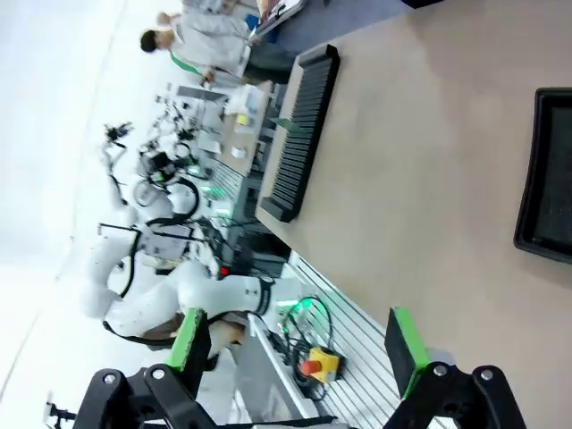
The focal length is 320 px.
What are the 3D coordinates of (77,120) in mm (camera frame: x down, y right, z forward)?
(-1671, -3450, 4295)

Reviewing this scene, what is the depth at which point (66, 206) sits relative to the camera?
463.2cm

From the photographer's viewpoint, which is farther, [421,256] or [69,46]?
[69,46]

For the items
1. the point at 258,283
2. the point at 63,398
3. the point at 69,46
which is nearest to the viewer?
the point at 258,283

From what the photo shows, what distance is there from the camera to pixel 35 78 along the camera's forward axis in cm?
357.4

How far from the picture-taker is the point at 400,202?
512 mm

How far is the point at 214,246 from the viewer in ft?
7.370

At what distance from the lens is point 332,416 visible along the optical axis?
0.720 meters

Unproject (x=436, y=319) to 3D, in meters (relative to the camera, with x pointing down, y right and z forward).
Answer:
(0.135, 0.207, 0.401)

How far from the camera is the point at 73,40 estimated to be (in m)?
3.736

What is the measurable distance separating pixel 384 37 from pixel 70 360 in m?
3.648

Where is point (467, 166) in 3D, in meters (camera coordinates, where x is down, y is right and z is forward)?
(-0.077, 0.250, 0.394)

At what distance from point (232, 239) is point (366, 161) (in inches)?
61.14

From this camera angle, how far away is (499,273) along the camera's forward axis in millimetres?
327

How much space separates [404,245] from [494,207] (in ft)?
0.554

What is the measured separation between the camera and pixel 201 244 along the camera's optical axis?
2.647 meters

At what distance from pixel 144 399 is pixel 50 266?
562.3 centimetres

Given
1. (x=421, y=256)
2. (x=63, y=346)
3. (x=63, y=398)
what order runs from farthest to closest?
1. (x=63, y=346)
2. (x=63, y=398)
3. (x=421, y=256)

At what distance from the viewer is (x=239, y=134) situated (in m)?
2.153

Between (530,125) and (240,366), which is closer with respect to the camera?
(530,125)

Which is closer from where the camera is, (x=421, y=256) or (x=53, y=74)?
(x=421, y=256)

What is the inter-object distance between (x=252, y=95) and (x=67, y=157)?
4157mm

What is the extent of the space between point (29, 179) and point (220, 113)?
351.9 cm
